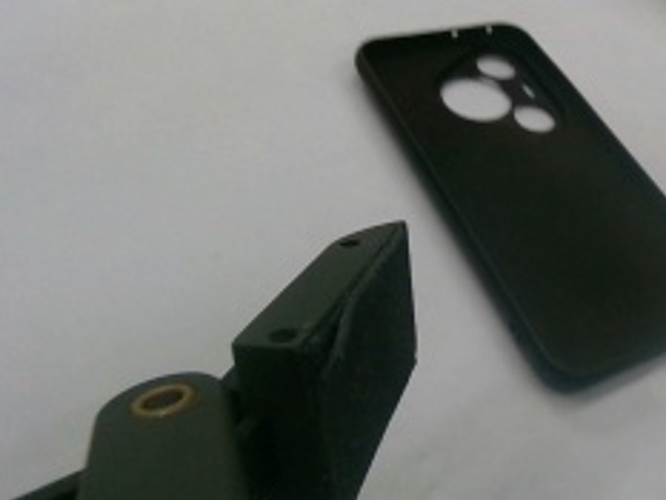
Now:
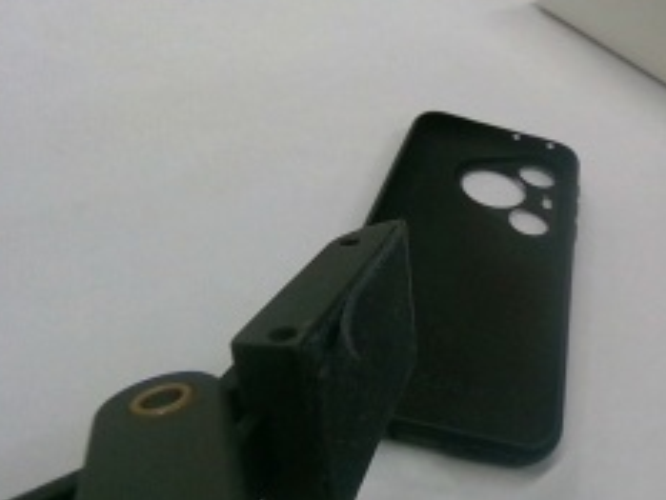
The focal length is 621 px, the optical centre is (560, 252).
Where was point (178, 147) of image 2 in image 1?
[145, 80]
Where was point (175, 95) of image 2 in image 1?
[143, 22]
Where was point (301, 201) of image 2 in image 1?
[279, 137]
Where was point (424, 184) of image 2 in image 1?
[415, 113]
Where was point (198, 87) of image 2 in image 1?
[168, 11]
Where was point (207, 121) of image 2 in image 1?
[177, 50]
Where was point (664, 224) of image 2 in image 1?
out of view
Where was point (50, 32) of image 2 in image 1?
out of view
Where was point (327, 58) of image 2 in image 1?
out of view
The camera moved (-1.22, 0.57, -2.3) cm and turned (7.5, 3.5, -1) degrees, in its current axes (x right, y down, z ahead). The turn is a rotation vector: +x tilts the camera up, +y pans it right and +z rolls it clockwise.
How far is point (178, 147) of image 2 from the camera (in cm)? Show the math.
Same point in image 1: (145, 80)
Lens distortion: small
Without the rotation = (145, 80) rotated by (-7.5, -3.5, 1) degrees = (103, 152)
Parallax in x = 103 - 178 = -75 px
Pixels from centre = 103 - 560 = -457 px
Depth = (focal length × move right - pixels from centre × move ahead) / parallax = (621 × (-1.22) - (-457) × (-2.3)) / (-75) = (-757.62 - 1051.1) / (-75) = -1808.72 / (-75) = 24.1 cm
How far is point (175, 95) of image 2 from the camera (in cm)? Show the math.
Same point in image 1: (143, 22)
Lens distortion: small
Without the rotation = (143, 22) rotated by (-7.5, -3.5, 1) degrees = (108, 95)
Parallax in x = 108 - 175 = -67 px
Pixels from centre = 108 - 560 = -452 px
Depth = (focal length × move right - pixels from centre × move ahead) / parallax = (621 × (-1.22) - (-452) × (-2.3)) / (-67) = (-757.62 - 1039.6) / (-67) = -1797.22 / (-67) = 26.8 cm
